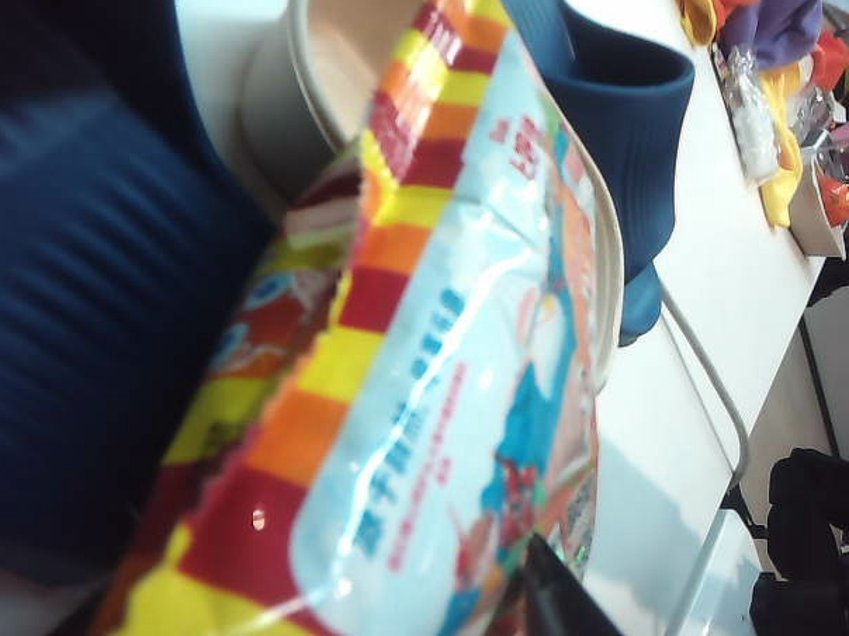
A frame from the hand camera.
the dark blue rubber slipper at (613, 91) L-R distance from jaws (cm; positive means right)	9.2
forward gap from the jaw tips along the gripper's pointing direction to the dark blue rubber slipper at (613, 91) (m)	0.214
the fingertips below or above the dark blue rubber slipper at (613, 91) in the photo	below
